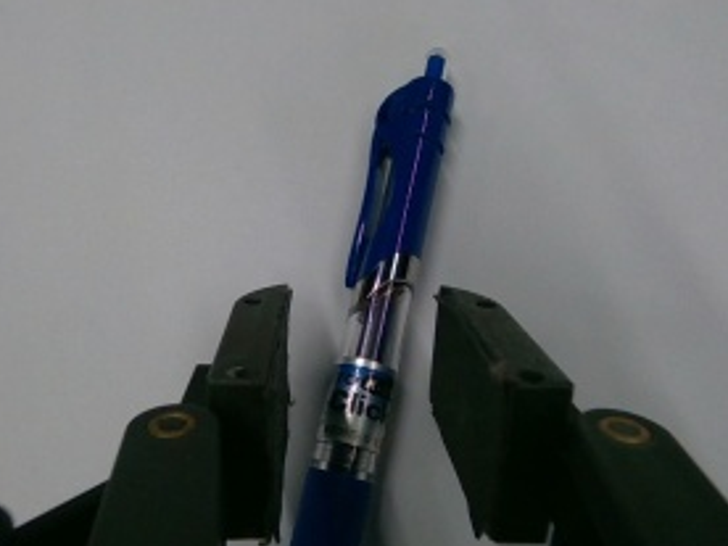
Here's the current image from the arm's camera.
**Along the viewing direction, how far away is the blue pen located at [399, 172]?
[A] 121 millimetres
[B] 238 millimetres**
A

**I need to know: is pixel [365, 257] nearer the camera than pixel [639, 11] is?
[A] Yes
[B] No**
A

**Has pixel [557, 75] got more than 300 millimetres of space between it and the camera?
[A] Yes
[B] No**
B

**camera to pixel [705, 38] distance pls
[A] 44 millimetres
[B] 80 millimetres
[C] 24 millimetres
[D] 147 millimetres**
D

